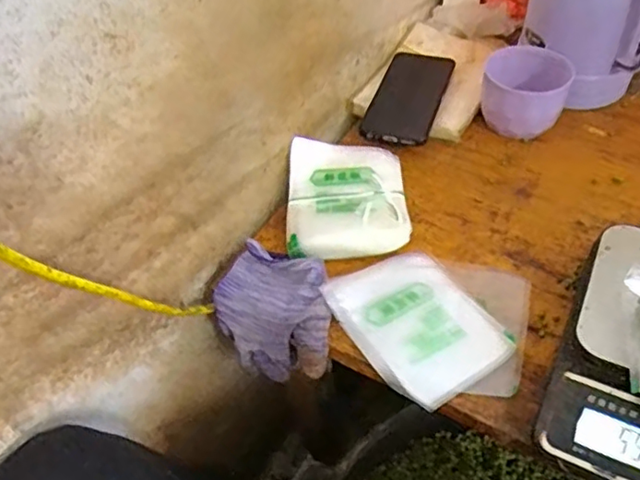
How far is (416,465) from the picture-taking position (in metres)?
0.587

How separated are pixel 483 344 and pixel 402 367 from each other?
0.069 m

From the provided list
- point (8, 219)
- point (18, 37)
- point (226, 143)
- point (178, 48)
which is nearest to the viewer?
point (18, 37)

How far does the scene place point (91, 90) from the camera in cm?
37.4

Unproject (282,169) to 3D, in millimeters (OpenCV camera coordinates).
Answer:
(-39, -74, 634)

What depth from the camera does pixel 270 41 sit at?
522 mm

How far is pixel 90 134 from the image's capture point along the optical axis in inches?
15.49

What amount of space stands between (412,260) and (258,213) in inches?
6.58

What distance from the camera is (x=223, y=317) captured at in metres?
0.550

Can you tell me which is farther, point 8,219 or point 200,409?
point 200,409

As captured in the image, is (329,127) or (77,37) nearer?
(77,37)

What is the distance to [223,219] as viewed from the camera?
1.891 feet

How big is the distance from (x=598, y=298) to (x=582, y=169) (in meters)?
0.235

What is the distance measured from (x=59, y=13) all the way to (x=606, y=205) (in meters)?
0.521

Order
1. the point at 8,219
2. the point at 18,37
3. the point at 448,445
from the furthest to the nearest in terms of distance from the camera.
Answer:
the point at 448,445 → the point at 8,219 → the point at 18,37

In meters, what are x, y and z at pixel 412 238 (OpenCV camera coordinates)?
(0.089, -0.001, 0.585)

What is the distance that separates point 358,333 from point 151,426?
0.232 m

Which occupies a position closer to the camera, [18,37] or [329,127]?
[18,37]

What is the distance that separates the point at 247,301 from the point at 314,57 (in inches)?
9.75

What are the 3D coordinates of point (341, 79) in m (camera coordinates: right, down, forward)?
(0.025, -0.184, 0.697)

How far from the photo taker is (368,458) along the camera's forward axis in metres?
0.580

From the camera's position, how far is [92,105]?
38.2 centimetres

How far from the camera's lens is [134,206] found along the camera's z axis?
45.8 centimetres
